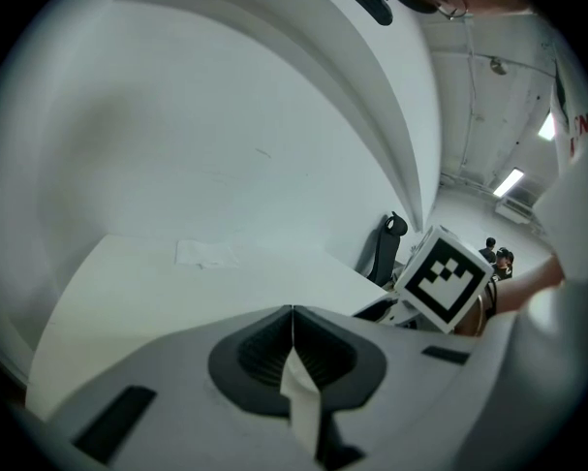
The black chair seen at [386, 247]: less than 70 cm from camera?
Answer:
No.
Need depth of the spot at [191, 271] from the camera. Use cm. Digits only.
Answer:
24.9
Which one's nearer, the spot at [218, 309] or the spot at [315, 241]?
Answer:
spot at [218, 309]
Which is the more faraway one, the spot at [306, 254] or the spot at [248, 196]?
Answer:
spot at [306, 254]
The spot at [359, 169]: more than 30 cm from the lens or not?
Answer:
Yes.
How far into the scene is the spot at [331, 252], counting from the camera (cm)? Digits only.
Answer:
77.7
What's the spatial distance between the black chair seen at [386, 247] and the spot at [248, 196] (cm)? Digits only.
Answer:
112.6
